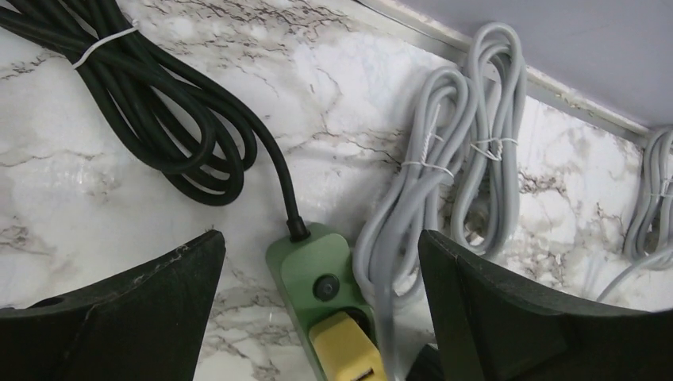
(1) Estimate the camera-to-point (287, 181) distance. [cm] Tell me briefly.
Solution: 20.2 cm.
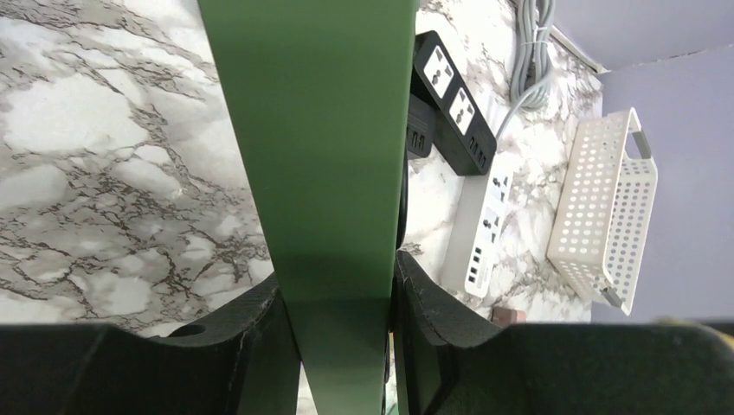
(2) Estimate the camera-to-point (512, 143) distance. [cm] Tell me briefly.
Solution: 50.6 cm.
